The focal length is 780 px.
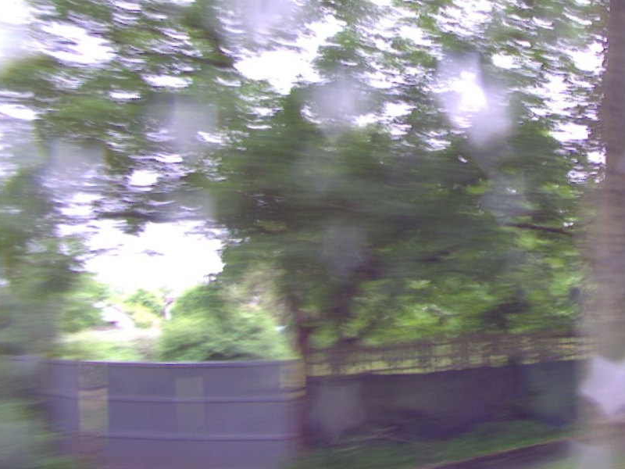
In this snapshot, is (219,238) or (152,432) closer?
(219,238)

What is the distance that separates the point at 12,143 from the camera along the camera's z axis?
12145mm

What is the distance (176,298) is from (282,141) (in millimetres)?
56625

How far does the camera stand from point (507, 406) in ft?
45.2

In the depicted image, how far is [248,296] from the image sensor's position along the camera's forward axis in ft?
37.7

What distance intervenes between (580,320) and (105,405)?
2034 inches

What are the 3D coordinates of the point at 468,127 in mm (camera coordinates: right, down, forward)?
(2510, -1647, 12316)

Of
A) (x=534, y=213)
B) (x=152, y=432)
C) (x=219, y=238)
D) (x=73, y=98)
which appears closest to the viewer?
(x=219, y=238)

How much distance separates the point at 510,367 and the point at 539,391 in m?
0.85

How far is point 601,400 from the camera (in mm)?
6295

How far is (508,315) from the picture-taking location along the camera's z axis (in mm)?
16934

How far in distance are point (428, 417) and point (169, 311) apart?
215 feet

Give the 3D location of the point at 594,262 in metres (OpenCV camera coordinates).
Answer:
(2.41, 0.22, 6.35)

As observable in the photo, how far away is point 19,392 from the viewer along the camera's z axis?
51.6 ft

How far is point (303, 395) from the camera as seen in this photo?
1261 cm

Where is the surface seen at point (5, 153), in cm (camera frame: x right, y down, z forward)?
(-429, -109, 1218)

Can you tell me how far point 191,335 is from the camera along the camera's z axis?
32523 millimetres

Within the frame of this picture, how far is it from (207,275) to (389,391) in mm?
4006

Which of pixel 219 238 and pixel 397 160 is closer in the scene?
pixel 219 238

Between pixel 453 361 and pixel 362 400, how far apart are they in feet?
6.97

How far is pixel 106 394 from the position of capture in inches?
550

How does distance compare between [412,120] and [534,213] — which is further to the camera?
[534,213]

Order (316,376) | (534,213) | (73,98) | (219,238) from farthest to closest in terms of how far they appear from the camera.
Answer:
(534,213)
(316,376)
(73,98)
(219,238)
